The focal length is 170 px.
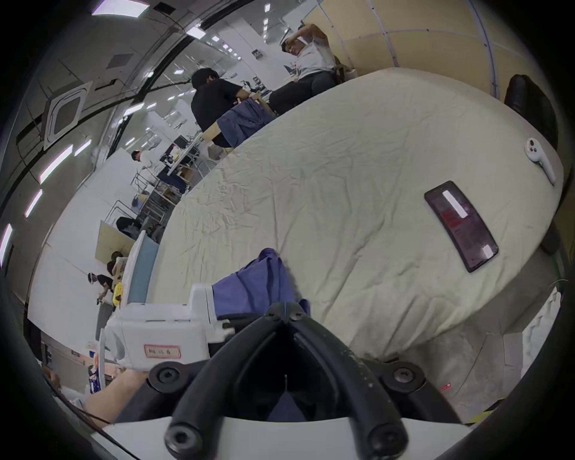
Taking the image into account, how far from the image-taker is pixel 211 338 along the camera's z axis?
142 millimetres

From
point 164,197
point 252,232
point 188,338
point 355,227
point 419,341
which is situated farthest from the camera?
point 164,197

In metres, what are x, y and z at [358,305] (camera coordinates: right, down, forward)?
(0.110, 0.116, 0.233)

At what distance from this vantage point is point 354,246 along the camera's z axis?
285mm

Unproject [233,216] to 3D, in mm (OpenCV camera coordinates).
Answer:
(-188, -47, 566)

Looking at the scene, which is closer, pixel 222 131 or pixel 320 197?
pixel 320 197

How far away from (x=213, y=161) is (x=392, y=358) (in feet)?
8.323

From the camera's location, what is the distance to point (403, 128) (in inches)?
13.36

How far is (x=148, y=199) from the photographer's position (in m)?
3.080

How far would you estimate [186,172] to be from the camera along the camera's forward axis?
188.78 inches

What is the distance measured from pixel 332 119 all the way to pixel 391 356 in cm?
71.5

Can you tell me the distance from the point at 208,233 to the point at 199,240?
2.73 inches

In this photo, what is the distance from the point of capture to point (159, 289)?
681mm

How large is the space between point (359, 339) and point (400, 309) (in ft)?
0.244

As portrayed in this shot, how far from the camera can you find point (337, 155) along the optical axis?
0.426 m

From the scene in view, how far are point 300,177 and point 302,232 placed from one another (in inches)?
7.22

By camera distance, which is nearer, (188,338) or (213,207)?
(188,338)

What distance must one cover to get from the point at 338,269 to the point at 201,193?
942 mm

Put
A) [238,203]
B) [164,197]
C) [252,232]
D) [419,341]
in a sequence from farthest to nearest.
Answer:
[164,197]
[238,203]
[252,232]
[419,341]

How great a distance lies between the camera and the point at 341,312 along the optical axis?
0.242 metres

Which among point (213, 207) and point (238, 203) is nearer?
point (238, 203)

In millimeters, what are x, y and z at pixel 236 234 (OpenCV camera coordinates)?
(-157, 11, 503)

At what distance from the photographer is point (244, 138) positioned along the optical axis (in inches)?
43.96
